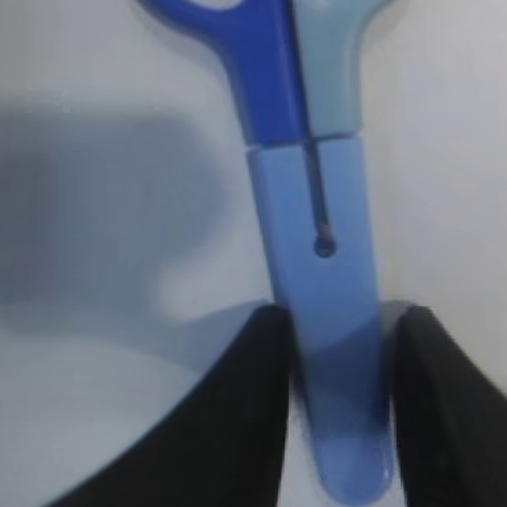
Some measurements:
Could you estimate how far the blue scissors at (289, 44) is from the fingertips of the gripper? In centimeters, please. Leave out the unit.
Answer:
5.7
